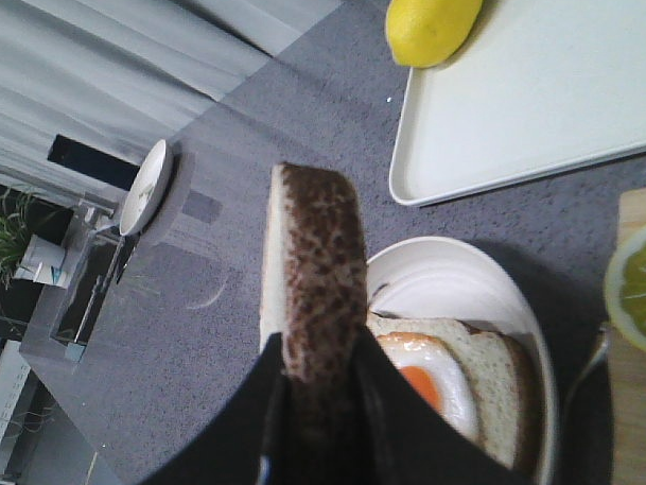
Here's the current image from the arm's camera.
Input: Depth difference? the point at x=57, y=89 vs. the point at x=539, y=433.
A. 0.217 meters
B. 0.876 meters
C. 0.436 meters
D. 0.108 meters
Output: B.
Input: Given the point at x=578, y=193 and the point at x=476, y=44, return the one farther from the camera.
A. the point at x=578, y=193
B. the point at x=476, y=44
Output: B.
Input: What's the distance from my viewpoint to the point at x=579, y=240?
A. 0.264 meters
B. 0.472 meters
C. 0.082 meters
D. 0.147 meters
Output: A.
